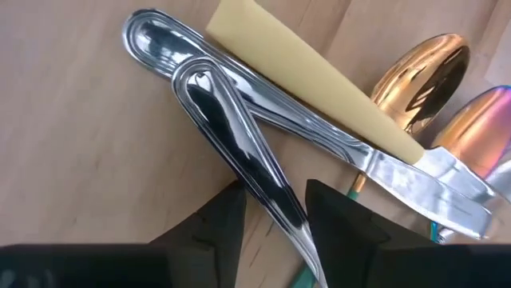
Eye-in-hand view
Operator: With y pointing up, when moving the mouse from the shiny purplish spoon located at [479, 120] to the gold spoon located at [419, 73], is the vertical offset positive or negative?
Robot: Positive
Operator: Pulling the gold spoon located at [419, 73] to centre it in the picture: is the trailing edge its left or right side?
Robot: Right
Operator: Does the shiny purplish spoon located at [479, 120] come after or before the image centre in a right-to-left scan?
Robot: Before
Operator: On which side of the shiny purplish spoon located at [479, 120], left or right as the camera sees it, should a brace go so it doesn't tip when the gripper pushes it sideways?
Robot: Right
